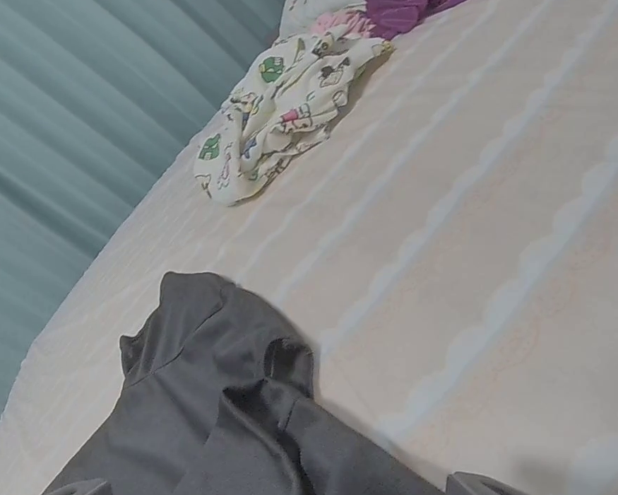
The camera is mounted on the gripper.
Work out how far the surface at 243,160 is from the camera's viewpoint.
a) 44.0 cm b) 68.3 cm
a
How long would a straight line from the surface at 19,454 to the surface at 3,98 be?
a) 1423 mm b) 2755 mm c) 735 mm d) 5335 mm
a
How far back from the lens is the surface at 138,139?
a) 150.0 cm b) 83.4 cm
a
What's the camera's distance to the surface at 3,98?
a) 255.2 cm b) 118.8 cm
b
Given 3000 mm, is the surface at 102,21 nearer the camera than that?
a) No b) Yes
b
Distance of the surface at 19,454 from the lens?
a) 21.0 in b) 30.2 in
a
